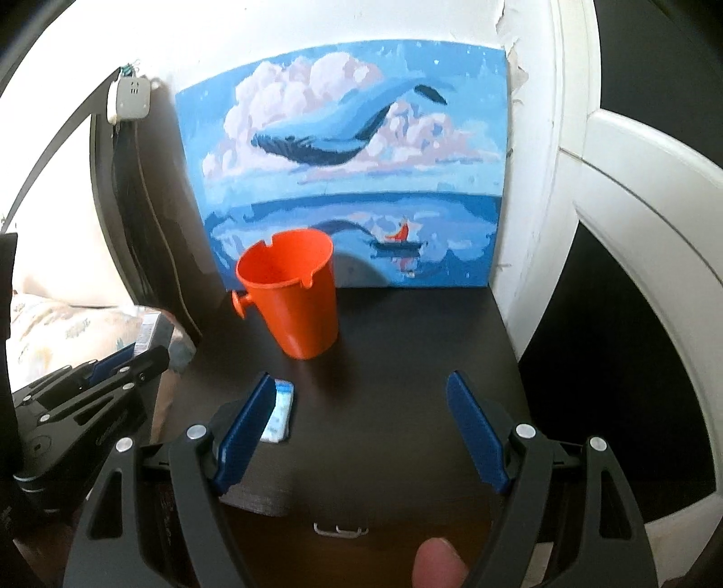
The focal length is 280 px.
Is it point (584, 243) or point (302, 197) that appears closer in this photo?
point (584, 243)

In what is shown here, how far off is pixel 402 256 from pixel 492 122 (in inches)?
9.96

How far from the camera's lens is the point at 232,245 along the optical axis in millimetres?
447

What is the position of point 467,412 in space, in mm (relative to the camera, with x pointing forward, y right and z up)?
(93, 39, -39)

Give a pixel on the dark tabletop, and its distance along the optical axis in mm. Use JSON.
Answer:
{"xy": [398, 362], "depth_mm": 370}

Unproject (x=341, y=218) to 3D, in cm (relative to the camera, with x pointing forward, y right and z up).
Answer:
(40.6, -3.0, 13.2)

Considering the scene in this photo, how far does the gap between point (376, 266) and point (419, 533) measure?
0.39 meters

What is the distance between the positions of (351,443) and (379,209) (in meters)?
0.32

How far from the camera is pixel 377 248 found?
43.4cm

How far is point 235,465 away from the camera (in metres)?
0.07

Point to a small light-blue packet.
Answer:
(279, 414)

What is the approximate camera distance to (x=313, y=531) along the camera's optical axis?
0.22 meters

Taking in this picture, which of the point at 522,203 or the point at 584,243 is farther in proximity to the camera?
the point at 522,203

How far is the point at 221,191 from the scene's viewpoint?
0.38 m

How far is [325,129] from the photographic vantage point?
322 millimetres

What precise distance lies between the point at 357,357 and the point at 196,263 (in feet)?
1.36

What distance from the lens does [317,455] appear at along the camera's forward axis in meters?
0.28

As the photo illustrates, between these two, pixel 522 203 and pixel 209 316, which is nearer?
pixel 522 203

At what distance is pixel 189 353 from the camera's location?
0.43 m
